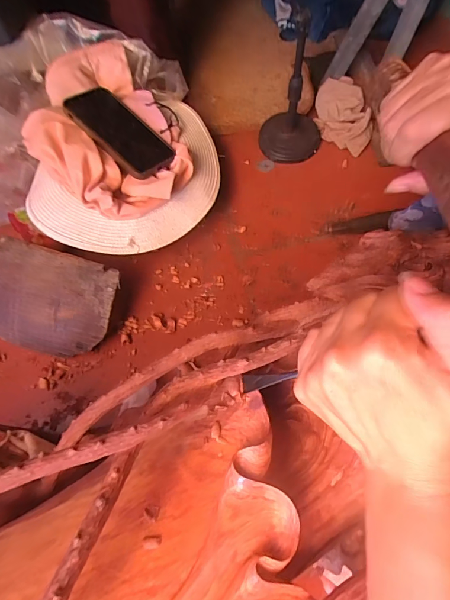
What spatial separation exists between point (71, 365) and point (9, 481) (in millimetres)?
328

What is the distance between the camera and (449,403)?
152mm

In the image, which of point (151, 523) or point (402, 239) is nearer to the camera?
point (151, 523)

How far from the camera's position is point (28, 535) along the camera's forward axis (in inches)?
8.50

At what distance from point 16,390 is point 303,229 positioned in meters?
0.487

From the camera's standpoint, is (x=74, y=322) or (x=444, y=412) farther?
(x=74, y=322)

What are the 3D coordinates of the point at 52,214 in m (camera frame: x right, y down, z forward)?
(-0.243, -0.121, 0.504)

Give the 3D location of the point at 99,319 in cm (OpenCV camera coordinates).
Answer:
(-16.9, 2.7, 48.3)

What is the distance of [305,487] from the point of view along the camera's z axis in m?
0.249

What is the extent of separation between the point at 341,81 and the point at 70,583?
2.496 feet

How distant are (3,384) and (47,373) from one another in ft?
0.203

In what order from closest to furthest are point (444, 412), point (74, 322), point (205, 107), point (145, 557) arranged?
point (444, 412), point (145, 557), point (74, 322), point (205, 107)

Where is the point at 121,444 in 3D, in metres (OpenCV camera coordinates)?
(-0.059, 0.082, 0.203)

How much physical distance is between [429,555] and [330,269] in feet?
0.711

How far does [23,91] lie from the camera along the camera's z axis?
55.7 centimetres

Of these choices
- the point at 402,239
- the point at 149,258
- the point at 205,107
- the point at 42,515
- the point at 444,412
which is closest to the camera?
the point at 444,412

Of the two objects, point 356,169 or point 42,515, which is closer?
point 42,515

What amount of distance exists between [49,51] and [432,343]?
706 mm

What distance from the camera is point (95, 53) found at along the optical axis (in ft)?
1.767

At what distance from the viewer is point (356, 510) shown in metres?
0.249

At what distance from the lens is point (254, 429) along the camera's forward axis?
0.807ft

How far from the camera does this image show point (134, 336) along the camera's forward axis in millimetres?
517

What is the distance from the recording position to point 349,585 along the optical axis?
0.665 ft
